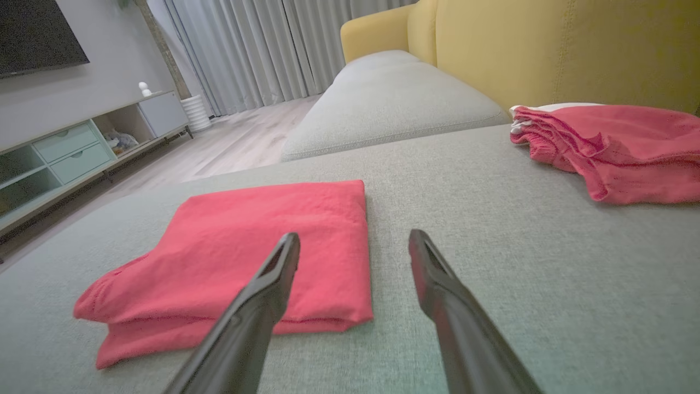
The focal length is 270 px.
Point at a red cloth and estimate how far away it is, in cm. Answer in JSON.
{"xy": [159, 300], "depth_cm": 19.4}
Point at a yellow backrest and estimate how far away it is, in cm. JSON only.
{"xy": [540, 52], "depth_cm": 49.2}
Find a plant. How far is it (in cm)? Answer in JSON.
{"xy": [173, 70], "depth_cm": 288.4}
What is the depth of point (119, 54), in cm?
244.4
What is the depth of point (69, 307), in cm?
25.3
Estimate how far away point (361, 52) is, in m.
2.55
